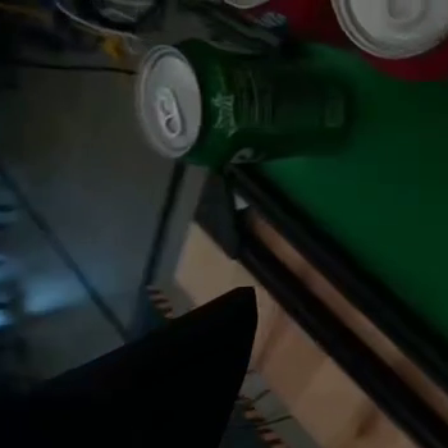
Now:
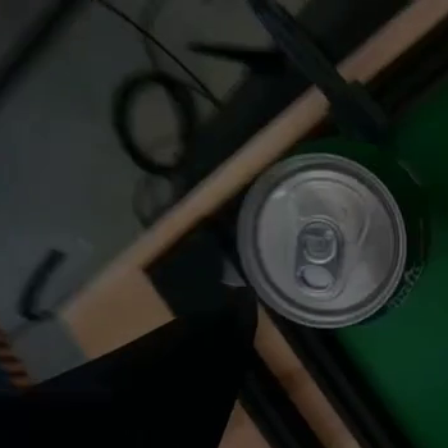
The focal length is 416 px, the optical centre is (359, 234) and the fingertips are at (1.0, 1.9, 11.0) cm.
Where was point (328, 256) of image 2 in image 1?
[173, 109]
